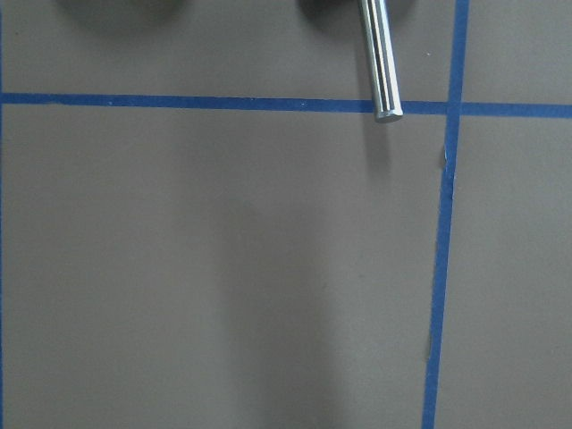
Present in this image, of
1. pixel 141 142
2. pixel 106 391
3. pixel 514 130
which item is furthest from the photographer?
pixel 106 391

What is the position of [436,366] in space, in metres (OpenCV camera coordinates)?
(0.122, 0.126, 0.337)

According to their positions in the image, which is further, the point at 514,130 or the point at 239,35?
the point at 239,35

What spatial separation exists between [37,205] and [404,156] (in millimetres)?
328

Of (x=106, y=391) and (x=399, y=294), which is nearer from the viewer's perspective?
(x=399, y=294)

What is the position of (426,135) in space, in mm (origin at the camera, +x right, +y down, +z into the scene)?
(110, -61, 324)

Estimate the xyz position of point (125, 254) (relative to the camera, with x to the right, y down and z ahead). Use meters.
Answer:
(-0.145, 0.037, 0.370)

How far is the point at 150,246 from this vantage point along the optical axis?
14.40 inches

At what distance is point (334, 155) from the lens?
13.22 inches

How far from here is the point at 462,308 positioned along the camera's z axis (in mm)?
331

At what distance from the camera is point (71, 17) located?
35.9 centimetres

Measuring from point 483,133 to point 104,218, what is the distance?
12.86 inches

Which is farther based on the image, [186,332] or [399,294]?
[186,332]

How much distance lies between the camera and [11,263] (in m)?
0.388

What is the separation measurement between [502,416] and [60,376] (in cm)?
39.3

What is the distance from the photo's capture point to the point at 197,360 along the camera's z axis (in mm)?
368

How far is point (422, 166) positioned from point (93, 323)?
0.321m

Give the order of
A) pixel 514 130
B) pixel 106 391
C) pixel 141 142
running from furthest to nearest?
pixel 106 391, pixel 141 142, pixel 514 130

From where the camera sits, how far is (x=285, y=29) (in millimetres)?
333

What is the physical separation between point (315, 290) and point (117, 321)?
0.183 meters

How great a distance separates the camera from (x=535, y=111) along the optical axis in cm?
31.2

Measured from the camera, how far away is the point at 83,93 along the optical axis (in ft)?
1.192

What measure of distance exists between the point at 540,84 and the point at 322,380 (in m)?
0.291
